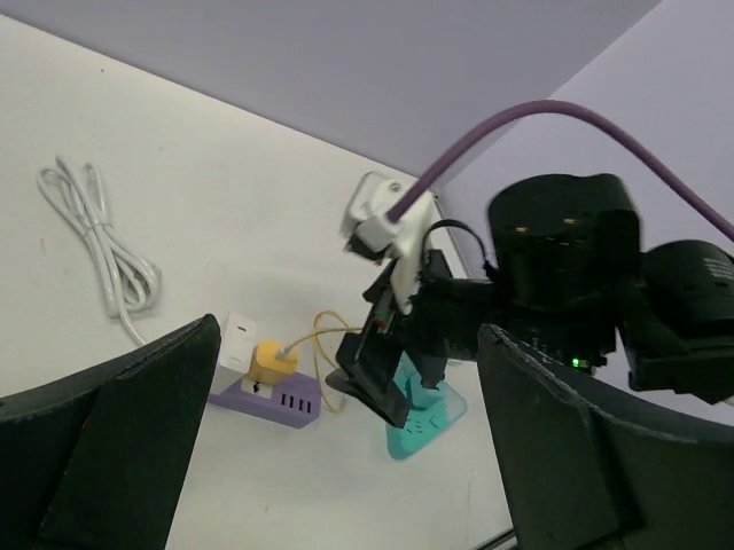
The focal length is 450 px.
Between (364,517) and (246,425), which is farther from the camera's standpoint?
(364,517)

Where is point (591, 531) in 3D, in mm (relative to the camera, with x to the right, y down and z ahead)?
(38, 43, 75)

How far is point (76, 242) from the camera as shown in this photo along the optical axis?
0.436 m

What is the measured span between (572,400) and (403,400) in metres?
0.256

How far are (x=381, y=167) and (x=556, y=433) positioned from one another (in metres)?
0.886

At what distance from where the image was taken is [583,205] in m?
0.223

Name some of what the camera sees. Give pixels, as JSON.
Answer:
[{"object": "white cord", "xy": [98, 241]}, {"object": "purple hose", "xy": [517, 112]}]

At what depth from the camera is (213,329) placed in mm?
148

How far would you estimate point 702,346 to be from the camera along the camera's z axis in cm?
22.2

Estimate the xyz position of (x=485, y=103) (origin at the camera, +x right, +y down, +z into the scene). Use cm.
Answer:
(23.9, -34.6, 88.6)

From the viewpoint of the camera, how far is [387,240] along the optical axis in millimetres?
254

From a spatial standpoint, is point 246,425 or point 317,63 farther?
point 317,63

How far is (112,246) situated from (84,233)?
2.8 cm

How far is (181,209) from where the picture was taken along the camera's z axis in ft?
1.770

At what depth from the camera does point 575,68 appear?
0.873 m

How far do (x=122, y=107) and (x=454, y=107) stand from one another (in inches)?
22.99

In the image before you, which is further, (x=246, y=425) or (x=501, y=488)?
(x=501, y=488)

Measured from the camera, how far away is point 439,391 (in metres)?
0.560
